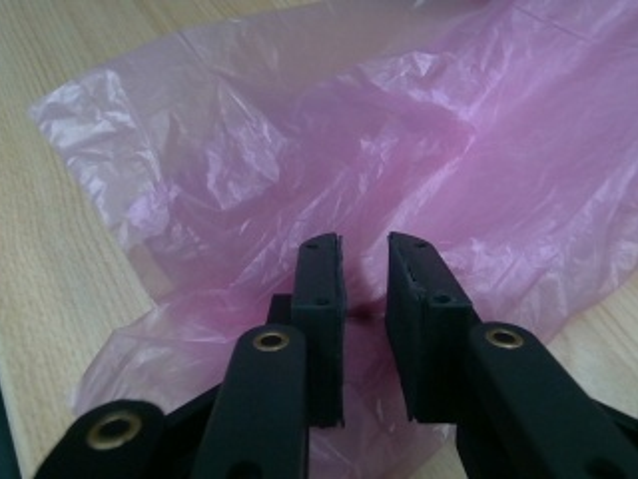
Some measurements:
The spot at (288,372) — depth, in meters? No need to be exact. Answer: 0.06 meters
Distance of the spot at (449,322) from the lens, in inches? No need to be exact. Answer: 3 inches
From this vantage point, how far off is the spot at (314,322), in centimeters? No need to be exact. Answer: 7 centimeters
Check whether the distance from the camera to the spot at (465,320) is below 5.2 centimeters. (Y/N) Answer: N
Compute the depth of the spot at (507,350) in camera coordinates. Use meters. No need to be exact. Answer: 0.06 meters
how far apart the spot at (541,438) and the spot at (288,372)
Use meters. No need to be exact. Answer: 0.03 meters
